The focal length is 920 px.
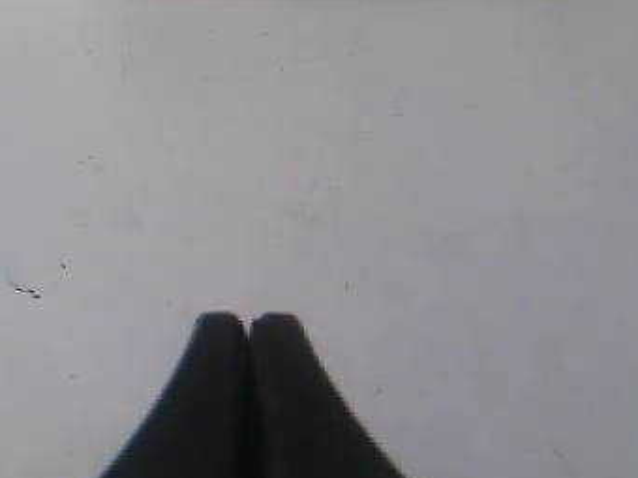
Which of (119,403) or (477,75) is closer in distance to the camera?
(119,403)

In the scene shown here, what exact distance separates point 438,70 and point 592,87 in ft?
0.227

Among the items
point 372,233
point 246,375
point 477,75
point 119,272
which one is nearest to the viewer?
point 246,375

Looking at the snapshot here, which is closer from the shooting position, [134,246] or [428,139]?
[134,246]

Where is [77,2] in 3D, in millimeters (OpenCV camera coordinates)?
(-127, -124, 469)

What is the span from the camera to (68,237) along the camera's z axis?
1.127 feet

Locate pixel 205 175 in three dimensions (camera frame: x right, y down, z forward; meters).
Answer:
(-0.046, -0.026, 0.374)

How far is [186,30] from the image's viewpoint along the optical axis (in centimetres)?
45.4

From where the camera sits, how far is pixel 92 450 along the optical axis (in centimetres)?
28.0

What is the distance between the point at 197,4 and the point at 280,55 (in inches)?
2.55

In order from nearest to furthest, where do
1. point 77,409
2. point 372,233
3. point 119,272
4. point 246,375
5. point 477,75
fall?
point 246,375 → point 77,409 → point 119,272 → point 372,233 → point 477,75

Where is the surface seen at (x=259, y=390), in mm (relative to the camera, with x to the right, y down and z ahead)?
(-6, 15, 96)

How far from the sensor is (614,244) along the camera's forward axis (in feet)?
1.180

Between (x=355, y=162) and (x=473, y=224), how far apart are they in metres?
0.056

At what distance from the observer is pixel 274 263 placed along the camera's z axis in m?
0.341

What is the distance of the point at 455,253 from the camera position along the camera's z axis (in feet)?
1.148

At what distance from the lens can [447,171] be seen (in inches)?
15.14

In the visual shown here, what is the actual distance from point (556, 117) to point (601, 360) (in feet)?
0.444

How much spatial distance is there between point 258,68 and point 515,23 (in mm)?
137

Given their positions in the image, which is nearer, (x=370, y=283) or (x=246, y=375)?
(x=246, y=375)

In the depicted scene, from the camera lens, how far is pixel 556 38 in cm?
46.2

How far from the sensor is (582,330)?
0.328 metres

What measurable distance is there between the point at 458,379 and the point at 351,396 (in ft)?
0.116
